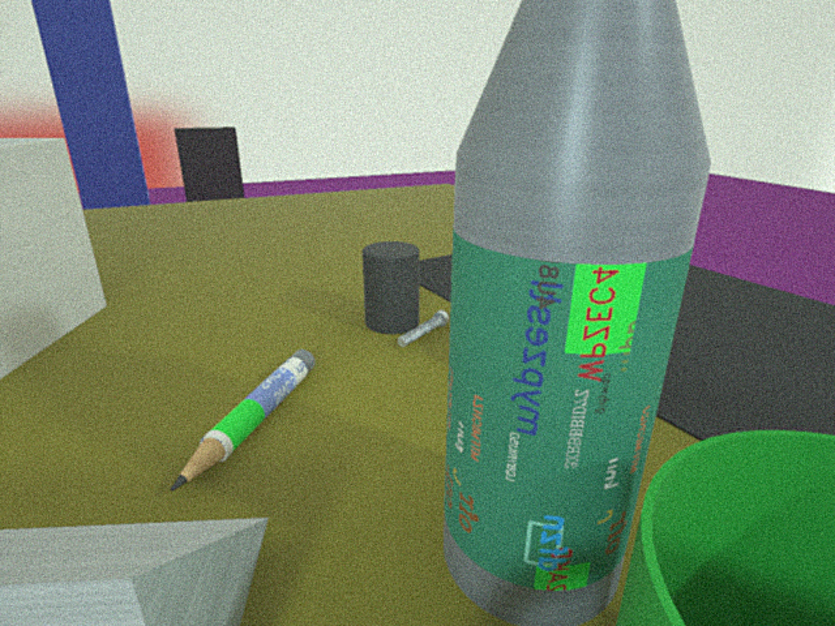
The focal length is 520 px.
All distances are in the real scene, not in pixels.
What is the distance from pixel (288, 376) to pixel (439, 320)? 10.3 cm
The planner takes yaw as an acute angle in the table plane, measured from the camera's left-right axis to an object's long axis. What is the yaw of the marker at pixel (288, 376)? 74 degrees
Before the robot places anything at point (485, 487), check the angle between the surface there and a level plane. 90 degrees
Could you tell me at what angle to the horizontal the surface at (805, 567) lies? 90 degrees
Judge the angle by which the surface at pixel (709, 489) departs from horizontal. 90 degrees
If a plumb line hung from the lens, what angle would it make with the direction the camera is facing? 67 degrees
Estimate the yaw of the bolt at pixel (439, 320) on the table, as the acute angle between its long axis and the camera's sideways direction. 54 degrees
